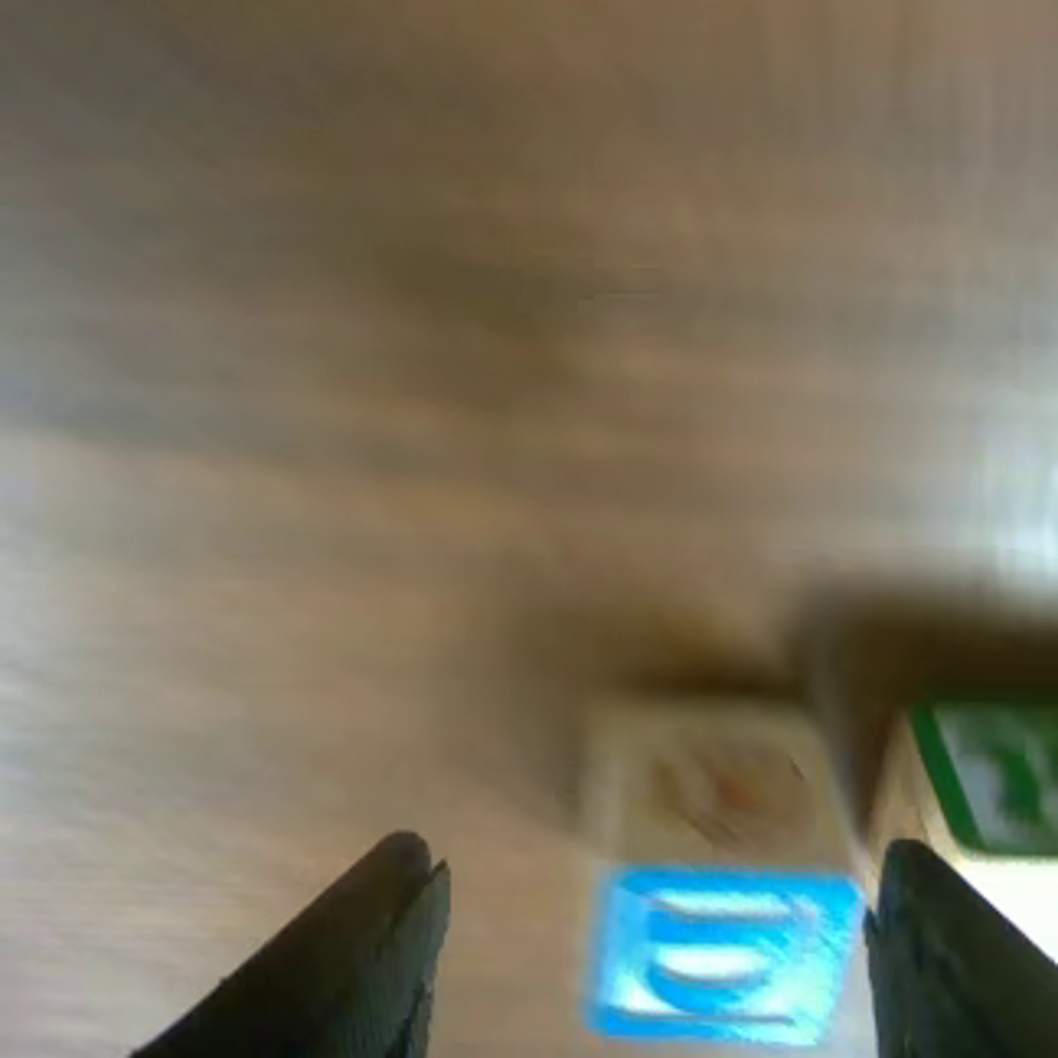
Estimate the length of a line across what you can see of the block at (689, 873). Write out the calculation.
True size ~ 2.7 cm
Edges: (601, 876), (849, 869)
Apparent size = sqrt((849 - 601)**2 + (876 - 869)**2) = 248 px
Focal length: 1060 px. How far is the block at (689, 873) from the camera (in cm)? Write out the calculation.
Depth = focal length * true size / apparent size = 1060 * 2.7 / 248 = 11.5 cm
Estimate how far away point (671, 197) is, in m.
0.107
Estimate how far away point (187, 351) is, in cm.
11.3
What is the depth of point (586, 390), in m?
0.117
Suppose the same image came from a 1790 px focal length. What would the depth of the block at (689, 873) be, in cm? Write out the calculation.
Depth = focal length * true size / apparent size = 1790 * 2.7 / 248 = 19.5 cm
